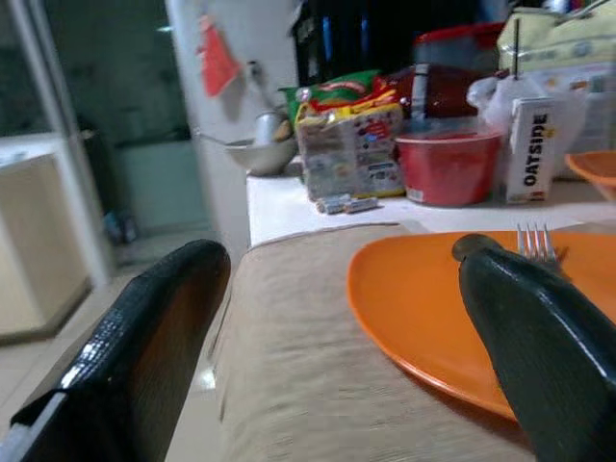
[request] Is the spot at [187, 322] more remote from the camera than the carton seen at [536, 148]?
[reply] no
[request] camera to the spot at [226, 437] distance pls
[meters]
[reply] roughly 0.200 meters
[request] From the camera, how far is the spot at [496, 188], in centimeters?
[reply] roughly 47.6 centimeters
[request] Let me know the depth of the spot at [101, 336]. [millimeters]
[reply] roughly 61 millimeters
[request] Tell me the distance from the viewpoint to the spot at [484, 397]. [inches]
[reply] roughly 6.5 inches
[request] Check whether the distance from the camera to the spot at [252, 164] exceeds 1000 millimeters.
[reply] no
